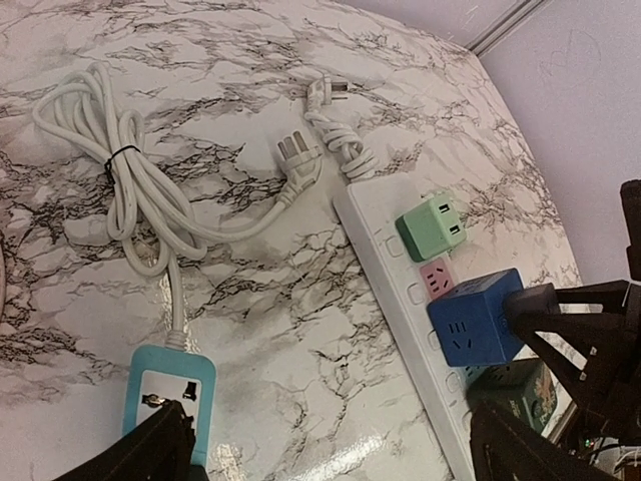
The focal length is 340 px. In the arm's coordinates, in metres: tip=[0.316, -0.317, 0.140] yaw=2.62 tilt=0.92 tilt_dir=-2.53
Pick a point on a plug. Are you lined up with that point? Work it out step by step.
Plug: at (301, 164)
Going straight down, the gripper lands at: (232, 394)
Offset right in the image ~ 0.036 m
Offset up in the image ~ 0.170 m
Image right, in the arm's axes = (cos(yaw), sin(yaw)) = (cos(2.62), sin(2.62)) = (-0.867, 0.498)
Image up, in the arm's axes = (-sin(yaw), cos(yaw)) = (-0.498, -0.867)
Move = offset right * image right + offset up * image up = 0.036 * (-0.867, 0.498) + 0.170 * (-0.498, -0.867) = (-0.116, -0.129) m
Goal = tip + move = (0.316, -0.317) + (-0.116, -0.129) = (0.200, -0.446) m
Length of the move = sqrt((-0.116)**2 + (-0.129)**2) = 0.173 m
Lined up (within 0.02 m)? 0.173 >= 0.02, so no
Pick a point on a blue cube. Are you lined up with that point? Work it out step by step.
Blue cube: at (468, 316)
Going straight down, the gripper lands at: (232, 394)
Offset right in the image ~ 0.154 m
Offset up in the image ~ 0.051 m
Image right, in the arm's axes = (cos(yaw), sin(yaw)) = (cos(2.62), sin(2.62)) = (-0.867, 0.498)
Image up, in the arm's axes = (-sin(yaw), cos(yaw)) = (-0.498, -0.867)
Move = offset right * image right + offset up * image up = 0.154 * (-0.867, 0.498) + 0.051 * (-0.498, -0.867) = (-0.159, 0.032) m
Goal = tip + move = (0.316, -0.317) + (-0.159, 0.032) = (0.157, -0.285) m
Length of the move = sqrt((-0.159)**2 + 0.032**2) = 0.162 m
Lined up (within 0.02 m)? 0.162 >= 0.02, so no
